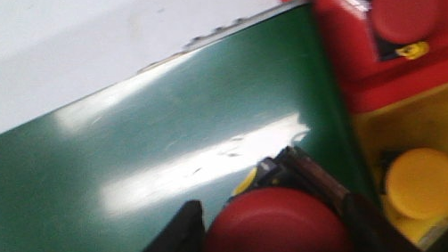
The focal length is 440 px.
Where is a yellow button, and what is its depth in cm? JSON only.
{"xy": [424, 180], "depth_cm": 23.6}
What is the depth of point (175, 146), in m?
0.27
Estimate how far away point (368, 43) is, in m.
0.31
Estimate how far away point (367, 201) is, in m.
0.11
